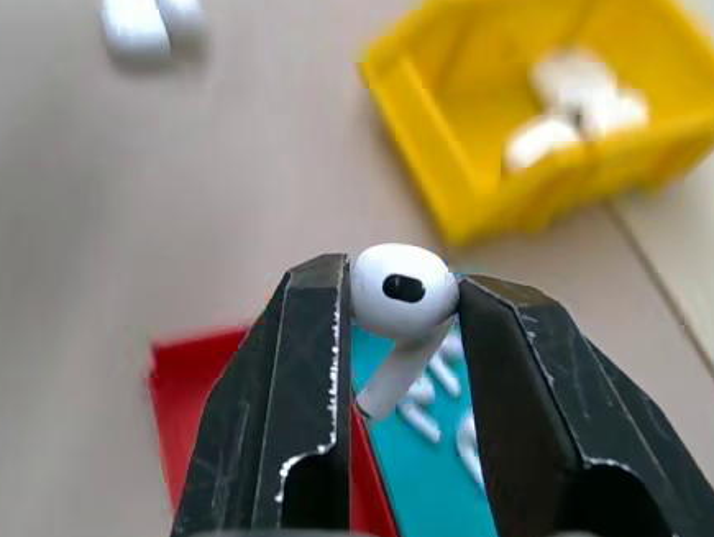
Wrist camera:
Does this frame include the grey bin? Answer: Nope.
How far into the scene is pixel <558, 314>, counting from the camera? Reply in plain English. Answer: I'd estimate 3.0 in.
